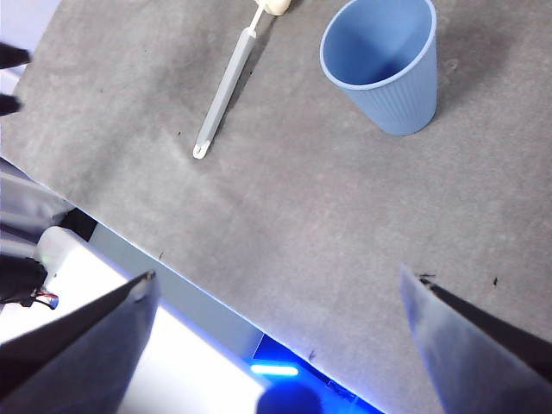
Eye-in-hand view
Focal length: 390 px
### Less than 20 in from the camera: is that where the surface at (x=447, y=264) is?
Yes

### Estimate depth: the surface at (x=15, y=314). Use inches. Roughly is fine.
22

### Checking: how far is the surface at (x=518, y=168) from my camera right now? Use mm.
307

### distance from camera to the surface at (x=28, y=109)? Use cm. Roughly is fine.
70

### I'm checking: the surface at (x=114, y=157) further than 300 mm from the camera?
Yes

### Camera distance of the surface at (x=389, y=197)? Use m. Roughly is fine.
0.35

